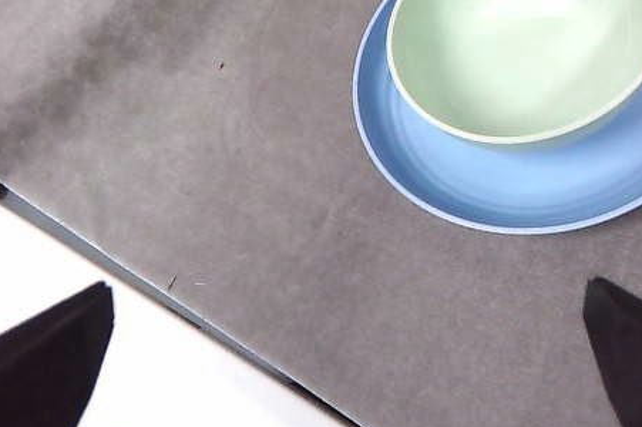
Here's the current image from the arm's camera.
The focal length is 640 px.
the green bowl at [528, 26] left or right of hand:
right
the green bowl axial distance ahead of gripper:
28.0 centimetres
gripper lateral delta to the blue plate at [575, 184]:
11.6 centimetres to the right
fingertip plane to the blue plate:
19.7 centimetres
